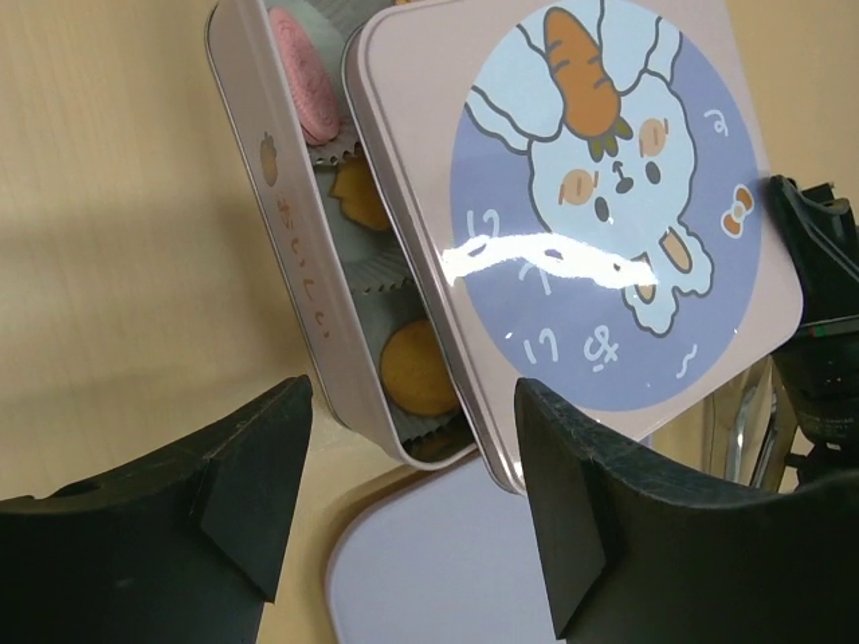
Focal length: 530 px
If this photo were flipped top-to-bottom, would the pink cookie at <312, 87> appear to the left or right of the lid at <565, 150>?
left
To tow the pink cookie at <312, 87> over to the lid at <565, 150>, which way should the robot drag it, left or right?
right
